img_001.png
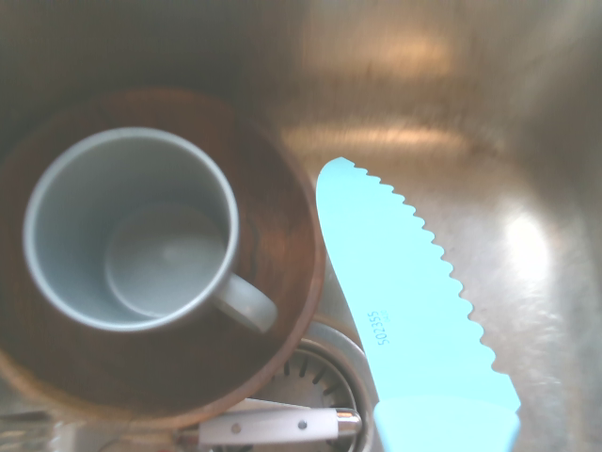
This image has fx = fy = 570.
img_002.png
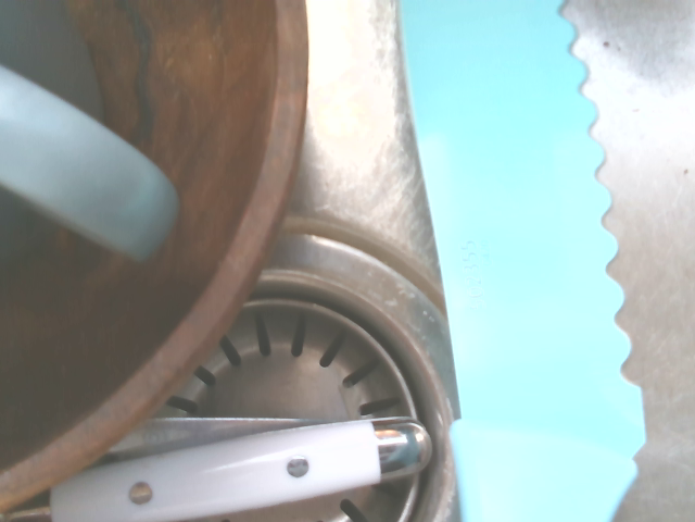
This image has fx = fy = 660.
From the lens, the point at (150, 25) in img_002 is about 6.6 inches away.
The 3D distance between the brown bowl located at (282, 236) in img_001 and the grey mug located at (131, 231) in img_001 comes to 3.3 inches.
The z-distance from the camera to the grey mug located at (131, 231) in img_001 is 12.6 inches.
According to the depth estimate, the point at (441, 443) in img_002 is 6.8 inches from the camera.
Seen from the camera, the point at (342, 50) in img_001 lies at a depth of 12.5 inches.
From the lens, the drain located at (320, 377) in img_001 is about 13.0 inches away.
